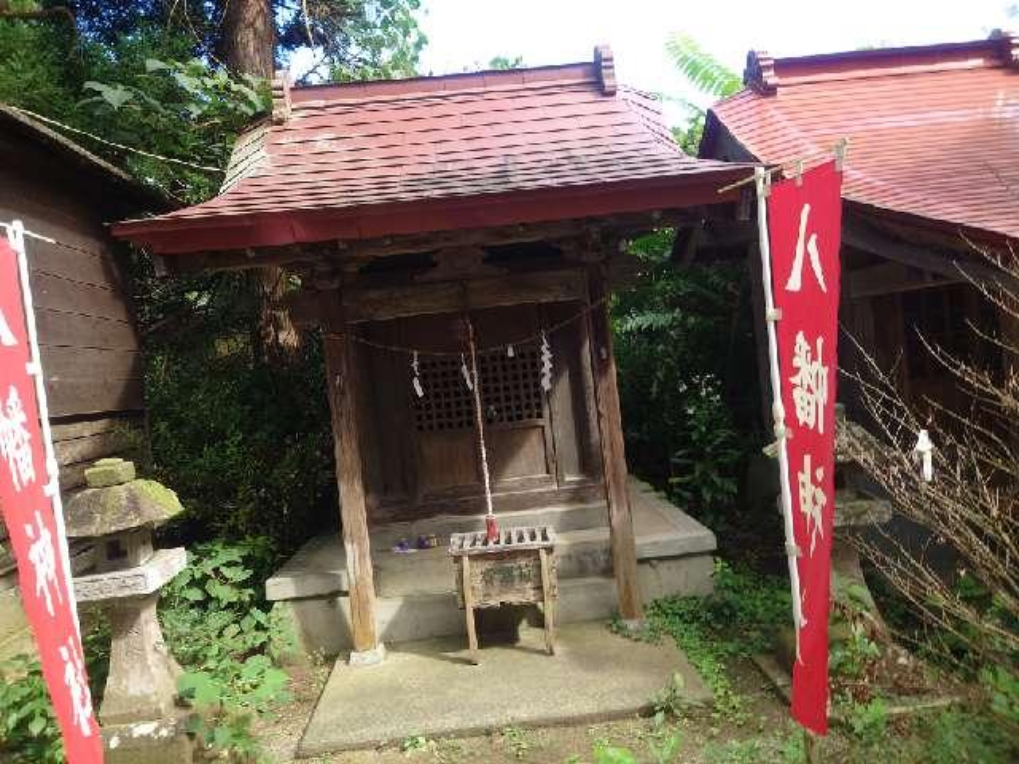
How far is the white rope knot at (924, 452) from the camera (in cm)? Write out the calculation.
Opposite edges: (924, 428), (924, 481)
True size ≈ 32.1 cm
Size in the image = 481 - 428 = 53 px
Focal length ≈ 650 px
Distance from the camera = focal length · true size / size in the image = 650 · 32.1 / 53 = 393.7 cm
